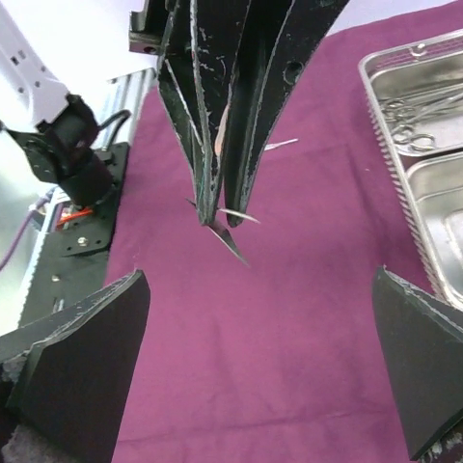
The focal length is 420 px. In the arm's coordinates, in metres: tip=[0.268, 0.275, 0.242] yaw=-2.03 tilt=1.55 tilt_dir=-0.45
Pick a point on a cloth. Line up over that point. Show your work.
Cloth: at (260, 386)
Going straight down, the gripper lands at: (324, 429)
Error right in the picture ≈ -0.052 m
Error up in the picture ≈ 0.037 m
Picture right, in the arm's axes = (cos(yaw), sin(yaw)) = (cos(-2.03), sin(-2.03)) = (-0.443, -0.896)
Picture up, in the arm's axes = (-sin(yaw), cos(yaw)) = (0.896, -0.443)
Move = error right * picture right + error up * picture up = -0.052 * (-0.443, -0.896) + 0.037 * (0.896, -0.443) = (0.056, 0.030) m
New position = tip + move = (0.268, 0.275) + (0.056, 0.030) = (0.324, 0.305) m
Distance to move = sqrt(0.056^2 + 0.030^2) = 0.064 m
Lined up before moving (within 0.02 m)? 0.064 >= 0.02, so no
